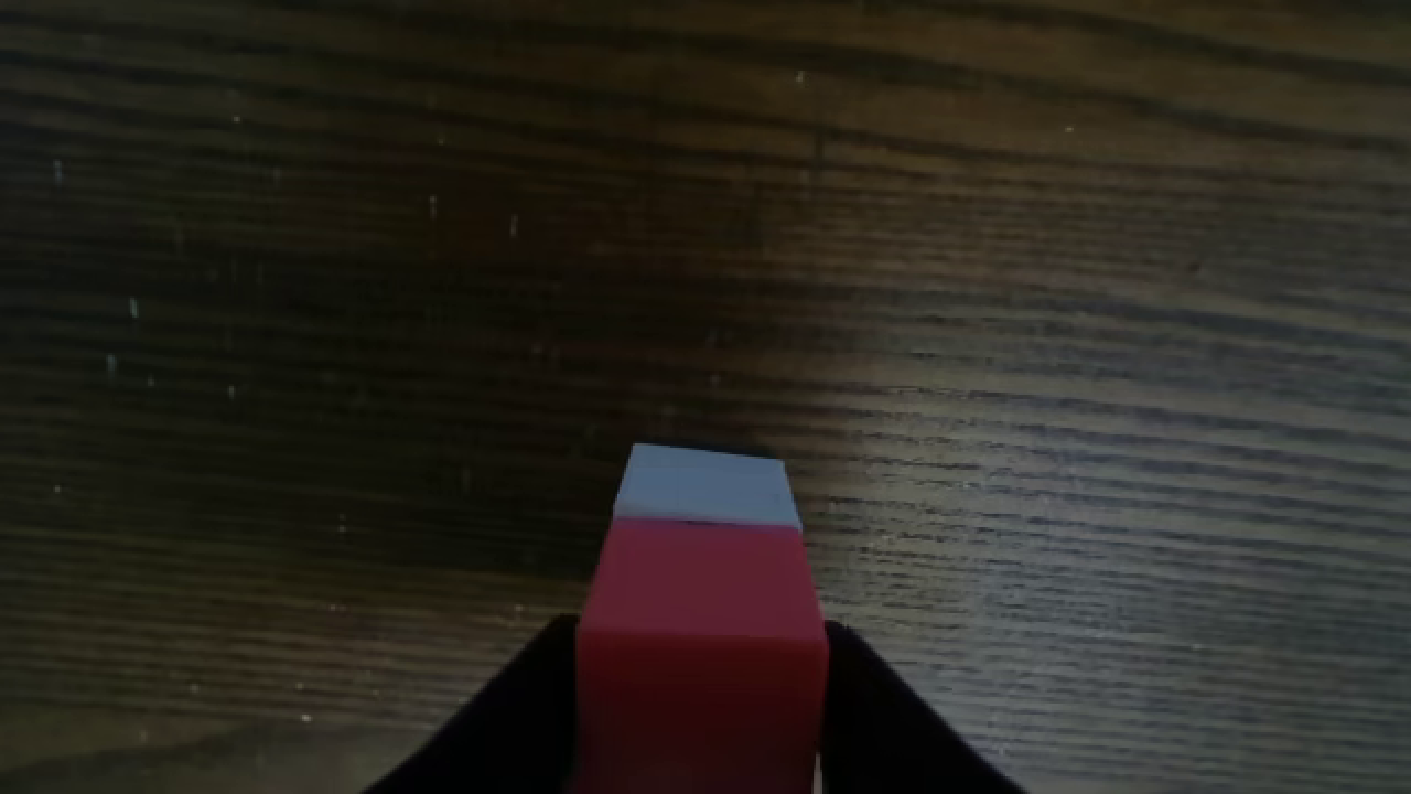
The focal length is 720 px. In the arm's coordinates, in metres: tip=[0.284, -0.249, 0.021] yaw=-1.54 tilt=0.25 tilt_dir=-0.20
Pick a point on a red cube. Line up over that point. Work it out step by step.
Red cube: pixel (704, 676)
Where the gripper would land: (691, 663)
Gap right in the image: about 0.001 m
Gap up in the image: about 0.013 m
Image right, in the arm's axes = (cos(yaw), sin(yaw)) = (cos(-1.54), sin(-1.54)) = (0.031, -1.000)
Image up, in the arm's axes = (-sin(yaw), cos(yaw)) = (1.000, 0.031)
Move = gap right * image right + gap up * image up = 0.001 * (0.031, -1.000) + 0.013 * (1.000, 0.031) = (0.013, -0.001) m
Goal = tip + move = (0.284, -0.249) + (0.013, -0.001) = (0.297, -0.250) m
Distance to move = sqrt(0.013^2 + (-0.001)^2) = 0.013 m
Lined up already (within 0.02 m)? 0.013 < 0.02, so yes
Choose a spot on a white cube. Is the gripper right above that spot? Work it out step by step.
White cube: pixel (706, 486)
Where the gripper would land: (691, 663)
Gap right in the image: about 0.003 m
Gap up in the image: about 0.020 m
Image right, in the arm's axes = (cos(yaw), sin(yaw)) = (cos(-1.54), sin(-1.54)) = (0.031, -1.000)
Image up, in the arm's axes = (-sin(yaw), cos(yaw)) = (1.000, 0.031)
Move = gap right * image right + gap up * image up = 0.003 * (0.031, -1.000) + 0.020 * (1.000, 0.031) = (0.020, -0.002) m
Goal = tip + move = (0.284, -0.249) + (0.020, -0.002) = (0.304, -0.251) m
Distance to move = sqrt(0.020^2 + (-0.002)^2) = 0.02010 m
Lined up (within 0.02 m)? 0.02010 >= 0.02, so no
